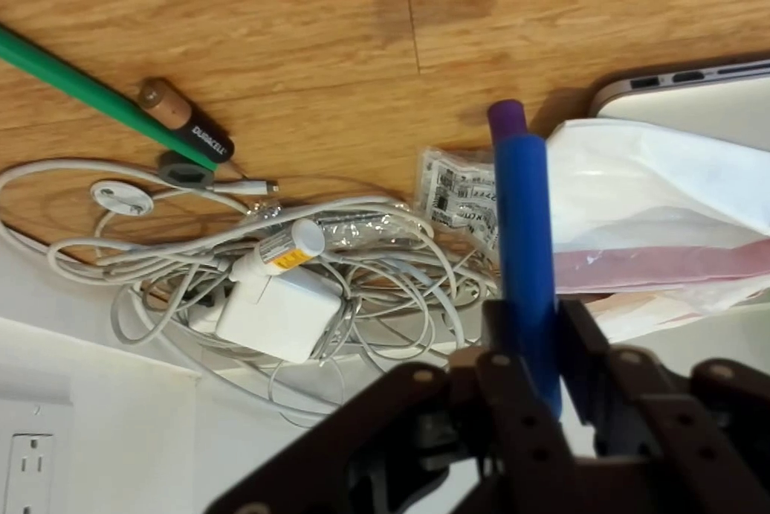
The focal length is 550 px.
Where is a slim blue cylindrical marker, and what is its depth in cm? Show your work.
Position in the image: (525, 255)
Edges: (499, 260), (552, 256)
Apparent span = sqrt((552 - 499)^2 + (260 - 256)^2) = 53 px
Actual span ≈ 1.6 cm
Depth = focal length * actual span / apparent span = 550 * 1.6 / 53 = 16.6 cm
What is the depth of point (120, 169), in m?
0.28
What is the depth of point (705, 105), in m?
0.26
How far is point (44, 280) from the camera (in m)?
0.35
